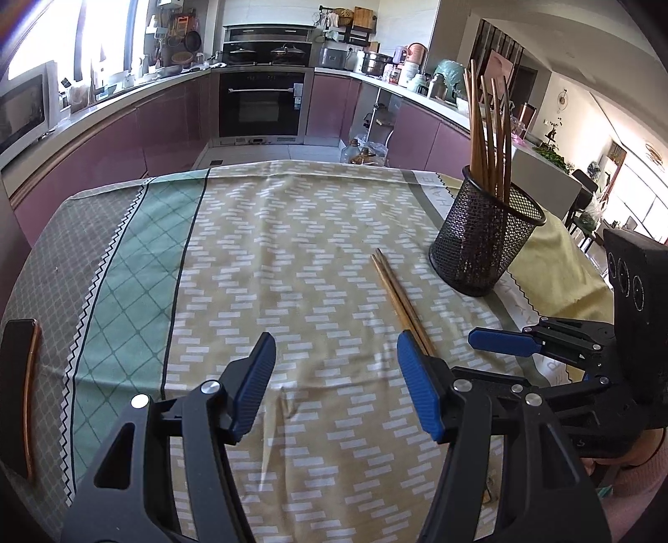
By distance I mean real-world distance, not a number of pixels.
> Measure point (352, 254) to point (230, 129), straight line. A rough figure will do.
238 centimeters.
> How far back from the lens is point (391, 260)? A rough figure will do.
24 centimeters.
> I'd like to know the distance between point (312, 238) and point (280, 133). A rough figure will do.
234 centimeters.
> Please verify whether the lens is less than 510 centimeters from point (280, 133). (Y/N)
Y.
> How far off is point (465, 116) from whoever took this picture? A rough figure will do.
77 centimeters.
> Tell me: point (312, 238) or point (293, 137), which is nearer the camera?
Point (312, 238).
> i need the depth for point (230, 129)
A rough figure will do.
198 centimeters.
